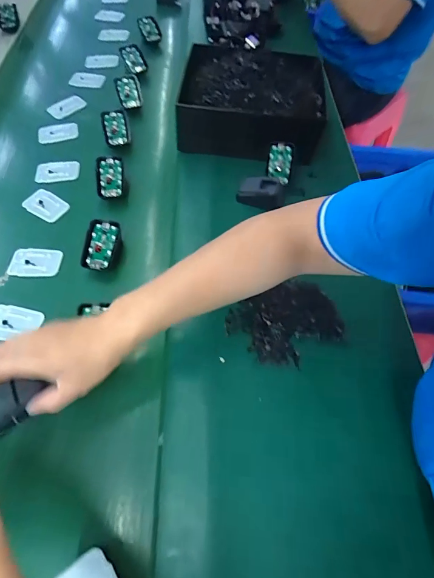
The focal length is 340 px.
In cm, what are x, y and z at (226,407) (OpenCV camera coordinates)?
(0.9, 13.2, 39.2)

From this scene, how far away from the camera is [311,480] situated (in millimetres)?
365

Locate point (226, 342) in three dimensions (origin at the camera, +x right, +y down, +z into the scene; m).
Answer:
(0.011, 0.064, 0.411)

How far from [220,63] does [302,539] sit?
660 millimetres

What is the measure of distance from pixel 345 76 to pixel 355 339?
0.766 m

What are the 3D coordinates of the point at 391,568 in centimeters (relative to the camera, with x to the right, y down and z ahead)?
(15.2, 24.3, 31.8)

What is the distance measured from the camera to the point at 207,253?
0.338 m

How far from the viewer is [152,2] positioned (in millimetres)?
880

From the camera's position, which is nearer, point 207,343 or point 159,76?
point 207,343

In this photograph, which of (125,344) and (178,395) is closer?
(125,344)

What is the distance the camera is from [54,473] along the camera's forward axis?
1.193 ft

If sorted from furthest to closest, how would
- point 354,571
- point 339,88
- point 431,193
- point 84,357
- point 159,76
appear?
1. point 339,88
2. point 159,76
3. point 354,571
4. point 84,357
5. point 431,193

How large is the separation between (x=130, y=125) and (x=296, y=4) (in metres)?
0.641

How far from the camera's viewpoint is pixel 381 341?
15.82 inches

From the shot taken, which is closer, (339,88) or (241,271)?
(241,271)

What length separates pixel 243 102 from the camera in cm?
51.3

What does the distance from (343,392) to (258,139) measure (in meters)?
0.389

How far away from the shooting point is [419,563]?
0.316m

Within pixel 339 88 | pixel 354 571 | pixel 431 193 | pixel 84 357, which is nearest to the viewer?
pixel 431 193

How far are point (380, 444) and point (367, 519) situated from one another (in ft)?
0.226

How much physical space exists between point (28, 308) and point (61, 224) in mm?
166

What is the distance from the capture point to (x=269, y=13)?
0.757 m

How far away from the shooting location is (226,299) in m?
0.344
